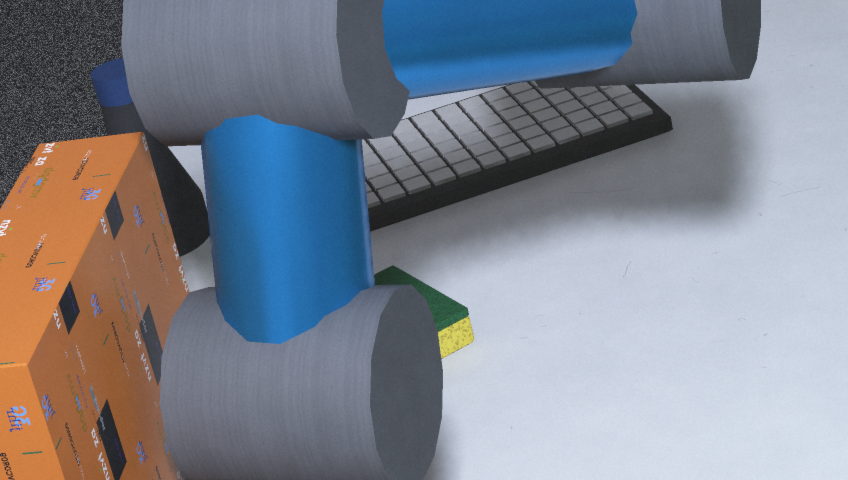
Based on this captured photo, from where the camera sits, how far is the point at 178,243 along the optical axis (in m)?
1.395

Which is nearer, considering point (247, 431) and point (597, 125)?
point (247, 431)

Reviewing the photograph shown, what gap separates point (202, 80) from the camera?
1019 mm

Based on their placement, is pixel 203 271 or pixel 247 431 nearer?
pixel 247 431

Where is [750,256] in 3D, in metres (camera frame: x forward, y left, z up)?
(1.495, -0.210, -0.011)

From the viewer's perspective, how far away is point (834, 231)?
150.2 centimetres

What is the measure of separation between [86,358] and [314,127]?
14.2cm

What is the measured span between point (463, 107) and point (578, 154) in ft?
0.392

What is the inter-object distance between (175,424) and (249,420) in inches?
1.47

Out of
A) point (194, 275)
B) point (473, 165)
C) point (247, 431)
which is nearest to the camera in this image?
point (247, 431)

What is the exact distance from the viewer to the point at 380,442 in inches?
40.56

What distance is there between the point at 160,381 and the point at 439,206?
1.832 ft

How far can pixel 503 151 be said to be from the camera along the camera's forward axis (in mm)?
1655

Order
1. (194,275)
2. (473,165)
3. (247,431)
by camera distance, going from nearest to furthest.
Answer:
(247,431) < (194,275) < (473,165)

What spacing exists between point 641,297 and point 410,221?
0.216 meters

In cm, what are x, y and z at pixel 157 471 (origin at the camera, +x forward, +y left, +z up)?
(108.1, 12.4, -10.8)

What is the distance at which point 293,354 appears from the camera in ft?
3.398

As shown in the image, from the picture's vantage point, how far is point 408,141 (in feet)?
5.580

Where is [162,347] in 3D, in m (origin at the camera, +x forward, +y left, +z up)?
(1.106, 0.124, -0.051)

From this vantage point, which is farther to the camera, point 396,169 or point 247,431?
point 396,169

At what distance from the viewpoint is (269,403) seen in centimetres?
103.6

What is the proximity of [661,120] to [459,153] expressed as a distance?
5.75 inches

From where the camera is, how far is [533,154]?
164.8 centimetres
